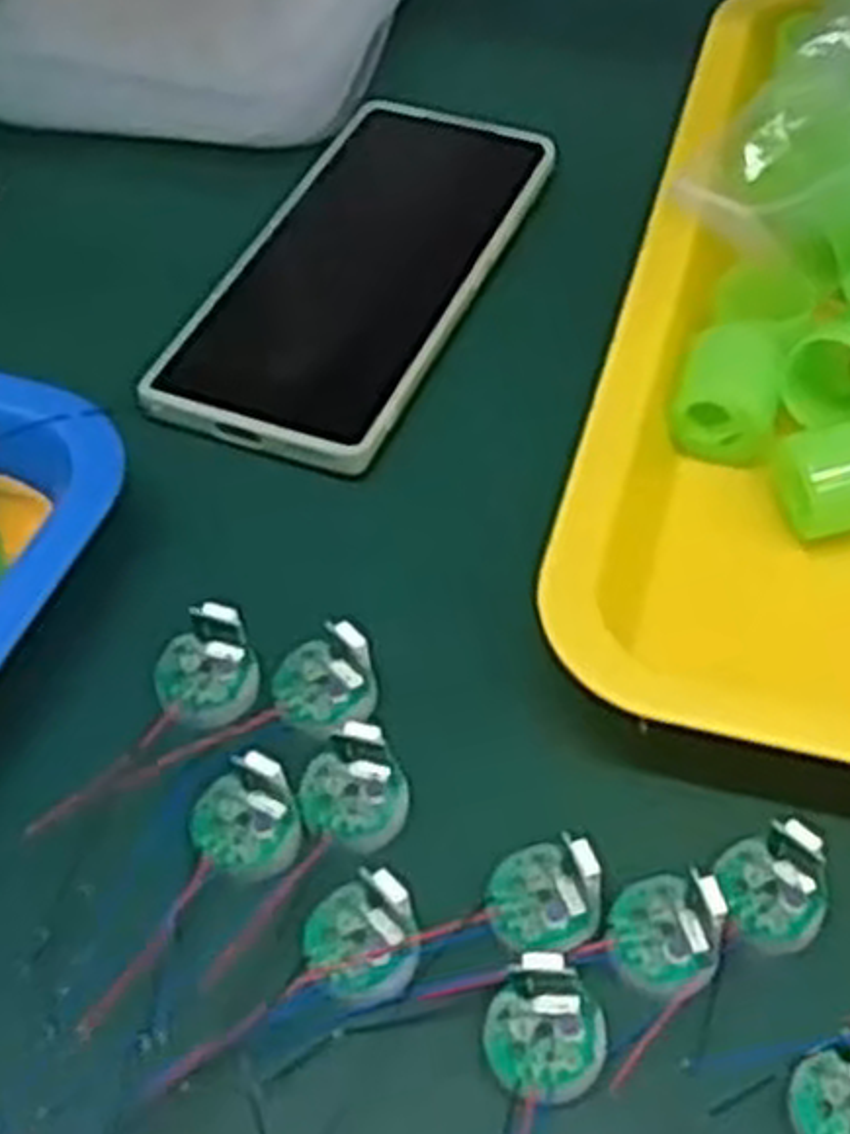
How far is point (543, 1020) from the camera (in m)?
0.312
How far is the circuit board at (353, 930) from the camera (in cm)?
33.4
